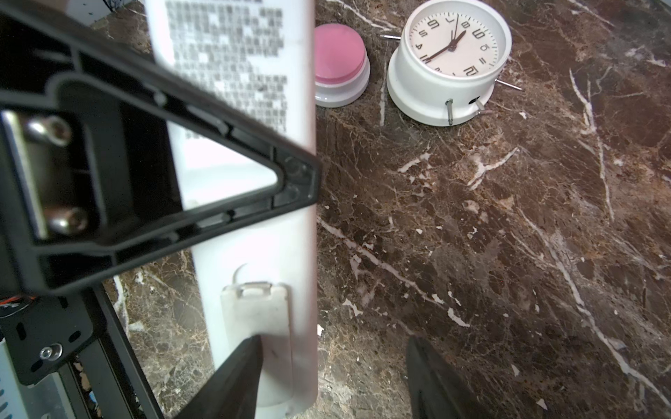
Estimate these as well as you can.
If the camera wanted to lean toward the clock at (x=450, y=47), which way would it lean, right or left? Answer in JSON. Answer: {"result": "right"}
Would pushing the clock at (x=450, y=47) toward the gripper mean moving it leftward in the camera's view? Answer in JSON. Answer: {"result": "yes"}
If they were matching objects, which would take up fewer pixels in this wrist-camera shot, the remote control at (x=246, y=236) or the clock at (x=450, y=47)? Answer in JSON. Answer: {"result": "the clock"}
